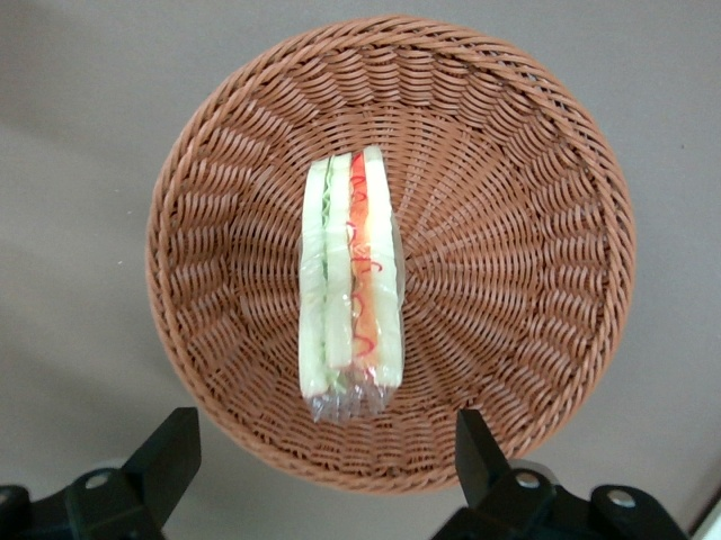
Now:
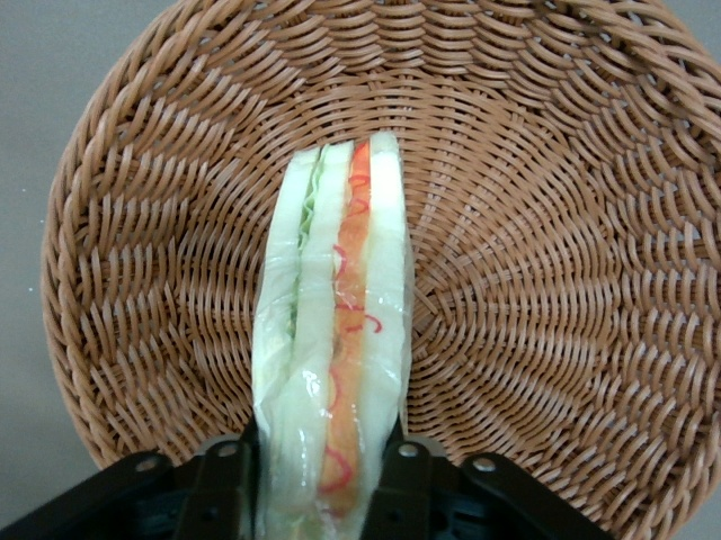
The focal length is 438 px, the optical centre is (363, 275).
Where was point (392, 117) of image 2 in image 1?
[379, 136]
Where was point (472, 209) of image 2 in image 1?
[435, 198]
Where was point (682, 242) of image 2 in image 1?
[574, 218]
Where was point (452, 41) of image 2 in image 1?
[418, 85]
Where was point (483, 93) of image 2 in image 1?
[442, 118]
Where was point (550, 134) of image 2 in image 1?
[489, 145]
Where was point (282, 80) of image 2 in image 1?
[304, 112]
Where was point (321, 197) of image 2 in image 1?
[334, 191]
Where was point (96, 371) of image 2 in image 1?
[179, 313]
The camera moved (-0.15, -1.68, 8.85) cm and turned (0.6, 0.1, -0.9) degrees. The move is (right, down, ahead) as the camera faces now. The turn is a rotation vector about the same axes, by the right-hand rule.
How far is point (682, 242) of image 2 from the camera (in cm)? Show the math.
Same point in image 1: (574, 218)
Lens distortion: small
Corrected for the turn = (574, 218) rotated by (-0.6, -0.1, 0.9) degrees = (574, 226)
Parallax in x = 574 - 682 = -108 px
Pixels from centre = 574 - 363 = 211 px
Depth = (focal length × move right - pixels from centre × move ahead) / parallax = (438 × (-0.15) - 211 × 8.85) / (-108) = (-65.7 - 1867.35) / (-108) = -1933.05 / (-108) = 17.9 cm
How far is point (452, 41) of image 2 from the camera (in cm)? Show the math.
Same point in image 1: (418, 85)
Lens distortion: small
Corrected for the turn = (418, 85) rotated by (-0.6, -0.1, 0.9) degrees = (420, 91)
Parallax in y = 91 - 41 = 50 px
Pixels from centre = 91 - 275 = -184 px
Depth = (focal length × move down - pixels from centre × move ahead) / parallax = (438 × (-1.68) - (-184) × 8.85) / 50 = (-735.84 - (-1628.4)) / 50 = 892.56 / 50 = 17.9 cm
